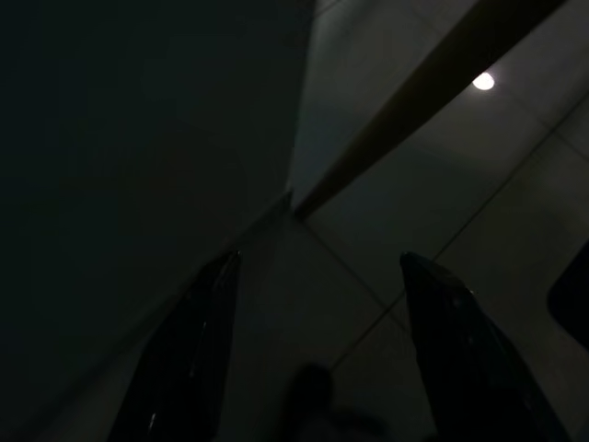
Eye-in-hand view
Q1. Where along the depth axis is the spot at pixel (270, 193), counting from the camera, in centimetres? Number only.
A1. 60.8

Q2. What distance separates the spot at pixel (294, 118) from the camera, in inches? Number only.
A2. 18.0

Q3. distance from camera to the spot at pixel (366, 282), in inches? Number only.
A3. 29.1

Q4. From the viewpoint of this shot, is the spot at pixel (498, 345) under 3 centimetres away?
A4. no

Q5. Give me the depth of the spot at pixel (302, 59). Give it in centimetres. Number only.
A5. 35.8

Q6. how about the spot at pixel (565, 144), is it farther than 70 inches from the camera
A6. no

